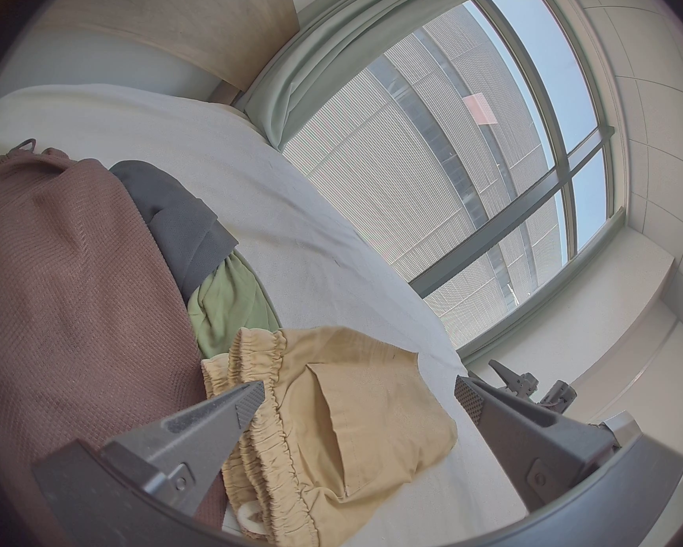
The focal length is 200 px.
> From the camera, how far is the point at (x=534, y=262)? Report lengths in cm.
140.6 centimetres, roughly.
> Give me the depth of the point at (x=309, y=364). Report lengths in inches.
About 6.6 inches from the camera.
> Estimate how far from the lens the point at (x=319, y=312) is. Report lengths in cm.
Somewhere near 31.4 centimetres.
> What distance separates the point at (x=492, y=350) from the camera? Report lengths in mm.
Its depth is about 1657 millimetres.
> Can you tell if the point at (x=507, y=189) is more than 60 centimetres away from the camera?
yes
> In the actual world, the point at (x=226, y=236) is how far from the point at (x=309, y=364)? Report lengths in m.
Close to 0.159 metres.
